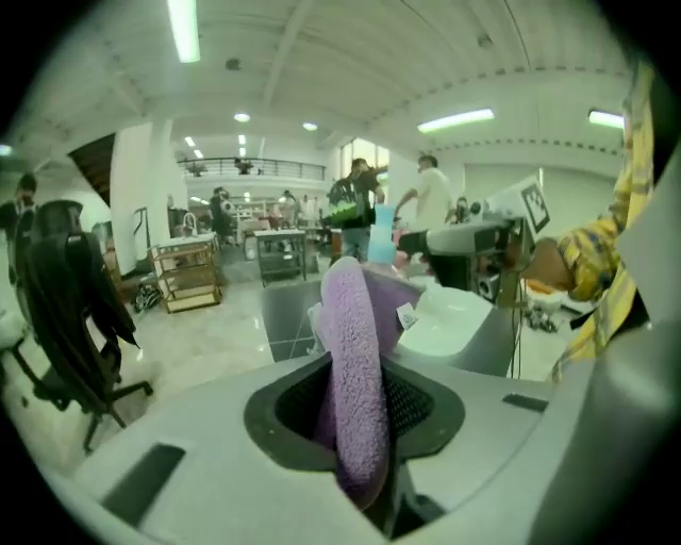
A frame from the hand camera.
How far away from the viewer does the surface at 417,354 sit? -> about 0.23 metres
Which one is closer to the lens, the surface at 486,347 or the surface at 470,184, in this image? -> the surface at 486,347
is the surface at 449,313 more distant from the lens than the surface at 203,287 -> nope
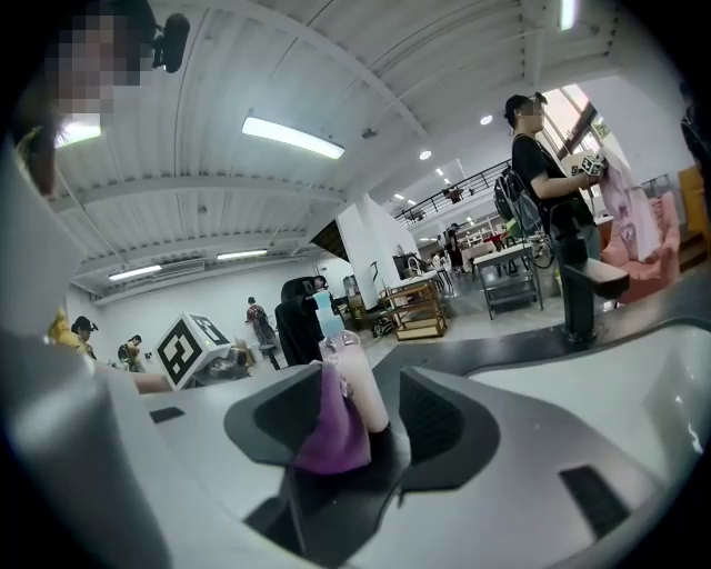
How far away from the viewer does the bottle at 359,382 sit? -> about 0.17 metres
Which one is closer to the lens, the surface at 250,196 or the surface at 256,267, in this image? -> the surface at 250,196
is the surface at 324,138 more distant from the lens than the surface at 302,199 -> nope
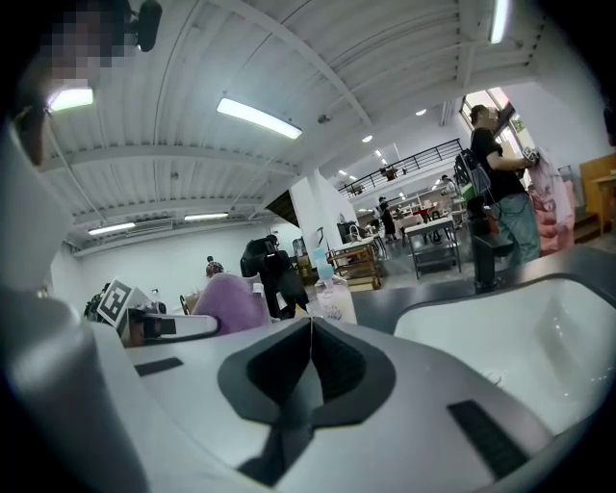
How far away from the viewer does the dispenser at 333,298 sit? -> about 0.23 metres
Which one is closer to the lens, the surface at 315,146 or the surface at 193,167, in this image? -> the surface at 193,167
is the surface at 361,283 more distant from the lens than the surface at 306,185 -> nope
